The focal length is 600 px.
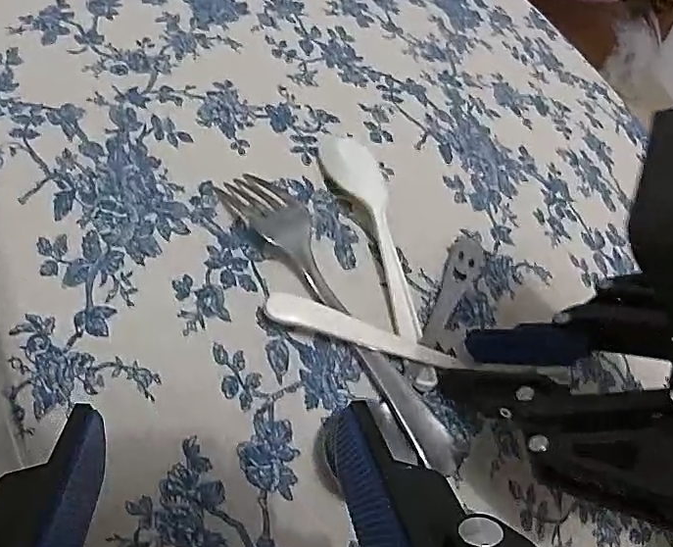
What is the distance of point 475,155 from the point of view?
38.2 centimetres

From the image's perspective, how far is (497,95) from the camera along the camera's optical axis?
1.436 ft

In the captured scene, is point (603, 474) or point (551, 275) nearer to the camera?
point (603, 474)

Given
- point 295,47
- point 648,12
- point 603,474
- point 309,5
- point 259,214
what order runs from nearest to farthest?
1. point 603,474
2. point 259,214
3. point 295,47
4. point 309,5
5. point 648,12

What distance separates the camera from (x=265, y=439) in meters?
0.233

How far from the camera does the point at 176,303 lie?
0.253m

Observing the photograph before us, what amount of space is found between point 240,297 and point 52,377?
0.296ft

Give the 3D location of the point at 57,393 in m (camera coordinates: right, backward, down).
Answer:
(-0.107, -0.213, 0.048)

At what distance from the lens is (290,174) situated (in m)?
0.319

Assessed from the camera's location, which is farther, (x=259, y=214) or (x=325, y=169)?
(x=325, y=169)

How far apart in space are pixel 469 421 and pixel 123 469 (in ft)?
0.504

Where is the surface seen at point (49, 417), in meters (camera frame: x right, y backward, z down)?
(-0.108, -0.207, 0.056)

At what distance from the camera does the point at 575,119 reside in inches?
18.22

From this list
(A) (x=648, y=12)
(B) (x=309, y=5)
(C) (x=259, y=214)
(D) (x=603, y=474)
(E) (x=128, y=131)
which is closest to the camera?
(D) (x=603, y=474)

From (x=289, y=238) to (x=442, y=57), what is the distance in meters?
0.252

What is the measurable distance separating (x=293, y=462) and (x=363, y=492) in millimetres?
130

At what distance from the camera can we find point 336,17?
42.9 centimetres

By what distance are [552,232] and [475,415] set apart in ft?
0.484

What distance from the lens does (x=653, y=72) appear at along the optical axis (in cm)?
166.6

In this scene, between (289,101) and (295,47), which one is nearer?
(289,101)

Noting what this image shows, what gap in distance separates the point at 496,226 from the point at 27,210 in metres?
0.257

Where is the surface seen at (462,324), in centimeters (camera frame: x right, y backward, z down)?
(6.4, -30.0, 2.6)

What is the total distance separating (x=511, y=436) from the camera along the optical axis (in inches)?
10.71
